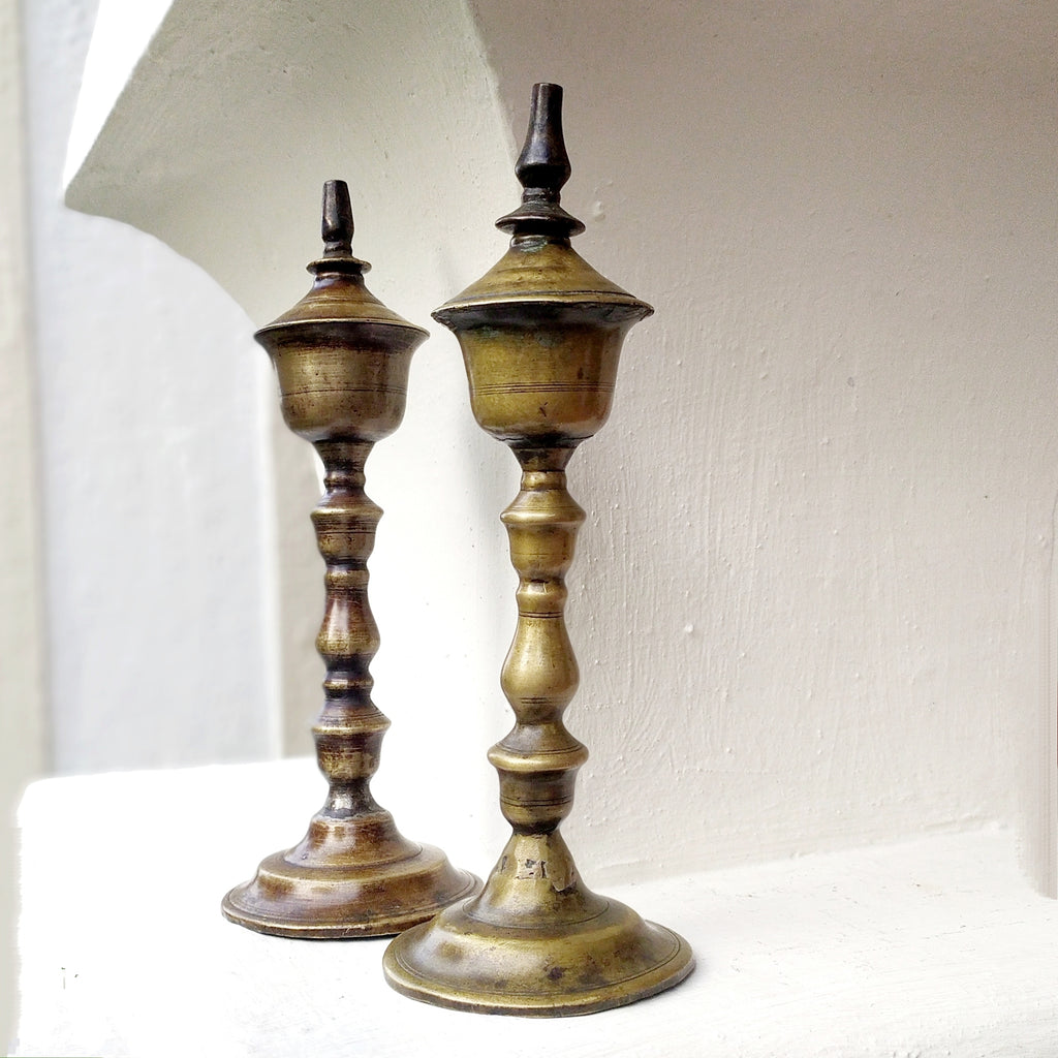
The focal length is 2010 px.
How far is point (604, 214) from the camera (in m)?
0.679
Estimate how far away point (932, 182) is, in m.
0.740
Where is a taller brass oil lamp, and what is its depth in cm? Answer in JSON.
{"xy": [541, 422], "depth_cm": 58.1}
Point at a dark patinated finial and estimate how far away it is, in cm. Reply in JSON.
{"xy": [542, 172], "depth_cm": 58.8}
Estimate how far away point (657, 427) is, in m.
0.696
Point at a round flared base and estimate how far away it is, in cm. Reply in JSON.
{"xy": [536, 963], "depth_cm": 58.0}
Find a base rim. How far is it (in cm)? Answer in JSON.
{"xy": [347, 902], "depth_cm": 65.9}
